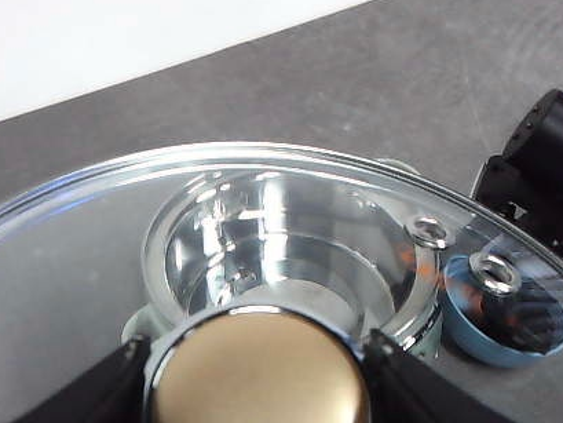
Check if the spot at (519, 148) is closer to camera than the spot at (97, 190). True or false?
false
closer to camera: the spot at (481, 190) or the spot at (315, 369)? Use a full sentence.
Between the spot at (481, 190) and the spot at (315, 369), the one more in the foreground is the spot at (315, 369).
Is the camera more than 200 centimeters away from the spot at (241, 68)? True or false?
false
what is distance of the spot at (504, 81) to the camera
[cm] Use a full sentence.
Relative to the camera, the spot at (504, 81) sits at a depth of 89.9 centimeters.
